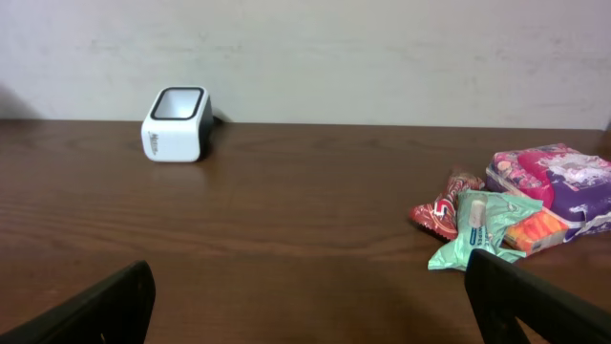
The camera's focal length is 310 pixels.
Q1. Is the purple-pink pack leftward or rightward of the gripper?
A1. right

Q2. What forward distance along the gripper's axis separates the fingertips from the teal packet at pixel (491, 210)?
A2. 20.4 cm

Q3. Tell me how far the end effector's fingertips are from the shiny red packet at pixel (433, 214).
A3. 26.6 cm

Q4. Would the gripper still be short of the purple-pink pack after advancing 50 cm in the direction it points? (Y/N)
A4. N

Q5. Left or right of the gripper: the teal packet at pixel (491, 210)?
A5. right

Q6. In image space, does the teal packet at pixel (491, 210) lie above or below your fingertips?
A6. above

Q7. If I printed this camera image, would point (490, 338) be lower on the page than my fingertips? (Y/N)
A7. Y

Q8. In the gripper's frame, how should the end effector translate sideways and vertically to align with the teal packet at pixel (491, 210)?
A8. right 19.5 cm; down 10.0 cm

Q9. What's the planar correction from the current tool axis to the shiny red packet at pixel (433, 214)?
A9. right 13.6 cm; down 10.4 cm

